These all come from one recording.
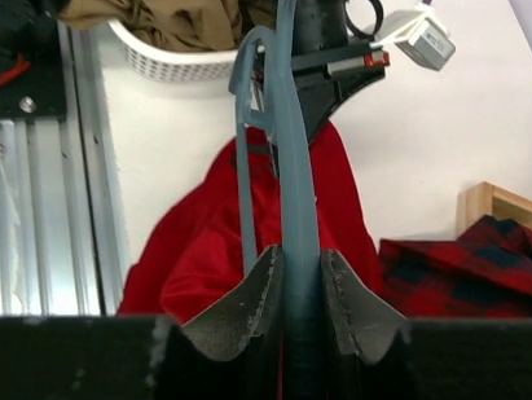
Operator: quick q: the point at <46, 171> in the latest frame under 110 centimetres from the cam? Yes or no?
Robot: yes
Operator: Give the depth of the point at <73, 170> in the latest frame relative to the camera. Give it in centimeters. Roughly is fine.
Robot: 52 centimetres
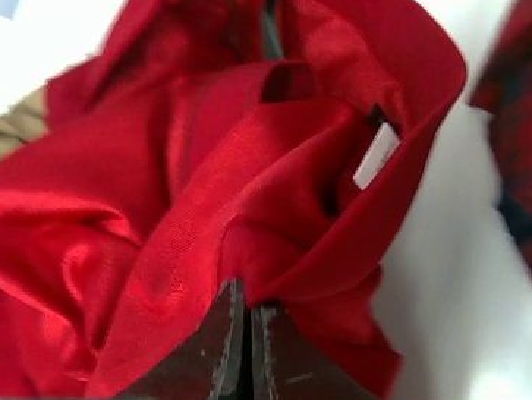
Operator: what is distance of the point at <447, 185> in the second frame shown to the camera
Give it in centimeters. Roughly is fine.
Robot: 42 centimetres
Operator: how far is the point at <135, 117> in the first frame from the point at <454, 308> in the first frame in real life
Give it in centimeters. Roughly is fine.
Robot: 39 centimetres
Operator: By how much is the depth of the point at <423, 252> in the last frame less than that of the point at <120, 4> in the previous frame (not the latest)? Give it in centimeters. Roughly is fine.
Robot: 8 centimetres
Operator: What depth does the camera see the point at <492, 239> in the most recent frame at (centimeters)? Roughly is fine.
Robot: 39 centimetres
